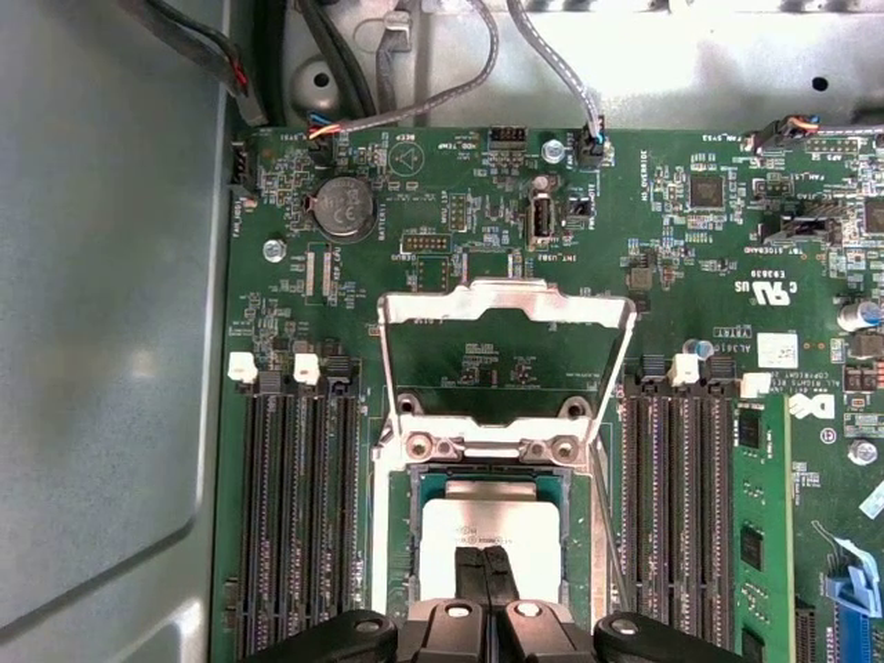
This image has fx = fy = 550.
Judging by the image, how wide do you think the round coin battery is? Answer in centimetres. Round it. 2
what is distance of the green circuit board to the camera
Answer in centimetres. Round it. 19
